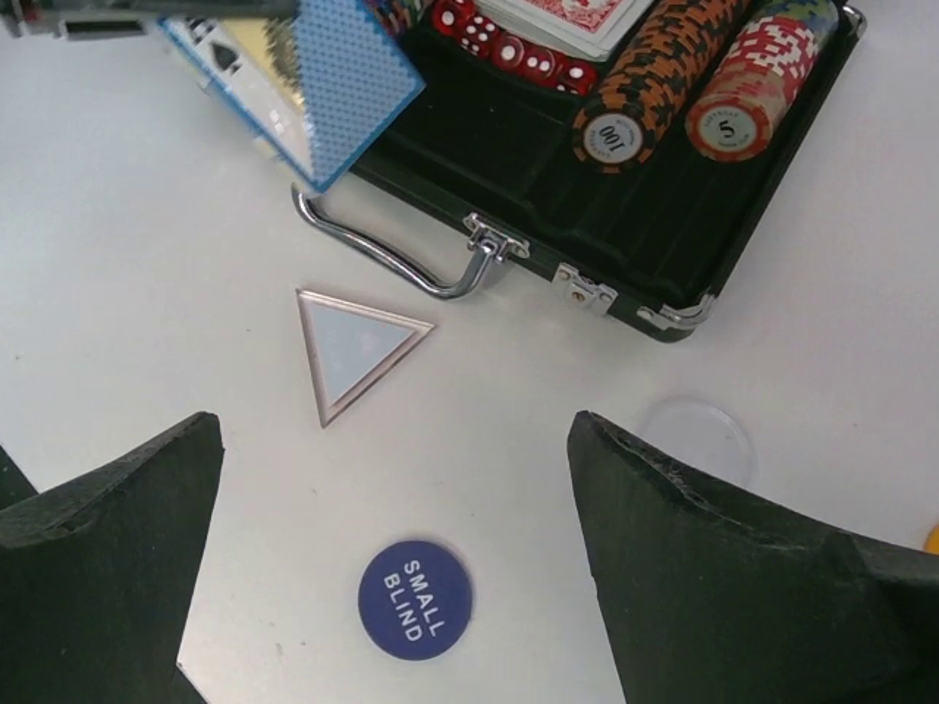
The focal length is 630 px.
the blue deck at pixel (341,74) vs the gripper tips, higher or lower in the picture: higher
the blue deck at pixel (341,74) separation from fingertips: 0.162 m
